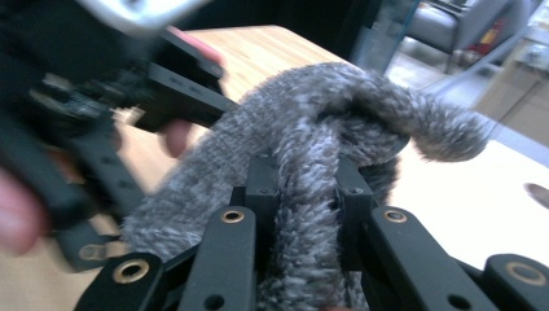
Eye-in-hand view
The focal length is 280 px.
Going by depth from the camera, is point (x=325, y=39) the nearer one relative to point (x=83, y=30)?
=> no
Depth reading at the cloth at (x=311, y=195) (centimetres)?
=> 8
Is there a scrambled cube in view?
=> no
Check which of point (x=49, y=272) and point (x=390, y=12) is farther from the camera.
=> point (x=390, y=12)
